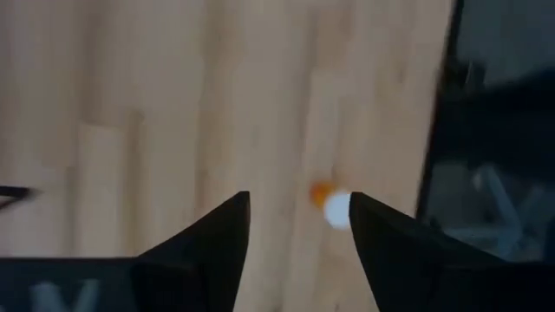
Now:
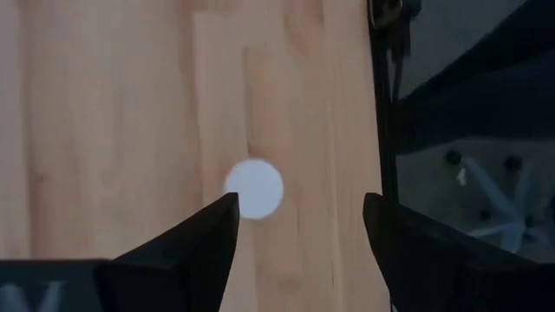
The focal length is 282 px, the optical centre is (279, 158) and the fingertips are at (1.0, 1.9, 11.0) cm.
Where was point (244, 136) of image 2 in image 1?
[332, 161]
